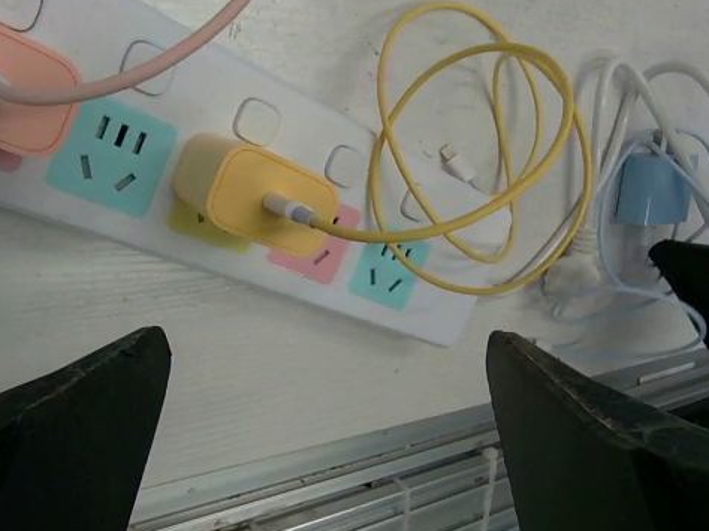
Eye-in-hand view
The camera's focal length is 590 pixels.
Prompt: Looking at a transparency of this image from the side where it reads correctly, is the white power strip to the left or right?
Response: left

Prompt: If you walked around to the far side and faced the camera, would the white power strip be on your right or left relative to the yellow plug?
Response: right

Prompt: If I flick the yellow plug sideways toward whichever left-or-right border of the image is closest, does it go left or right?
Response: left

